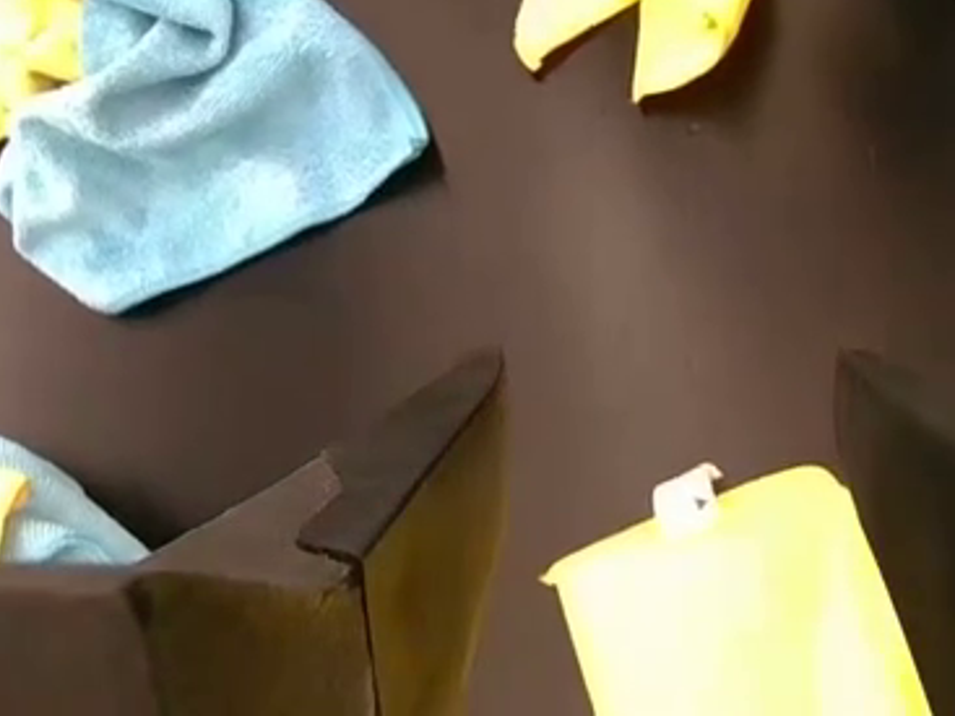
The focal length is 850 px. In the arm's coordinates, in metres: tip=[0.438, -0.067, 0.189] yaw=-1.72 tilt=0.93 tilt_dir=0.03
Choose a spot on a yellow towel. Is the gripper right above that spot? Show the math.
Yellow towel: at (745, 607)
Spot straight below the gripper: (772, 623)
Error right in the image ≈ -0.008 m
Error up in the image ≈ 0.005 m
Image right, in the arm's axes = (cos(yaw), sin(yaw)) = (cos(-1.72), sin(-1.72)) = (-0.149, -0.989)
Image up, in the arm's axes = (-sin(yaw), cos(yaw)) = (0.989, -0.149)
Move = error right * image right + error up * image up = -0.008 * (-0.149, -0.989) + 0.005 * (0.989, -0.149) = (0.006, 0.007) m
Goal = tip + move = (0.438, -0.067) + (0.006, 0.007) = (0.444, -0.060) m
Length of the move = sqrt(0.006^2 + 0.007^2) = 0.009 m
Lined up (within 0.02 m)? 0.009 < 0.02, so yes
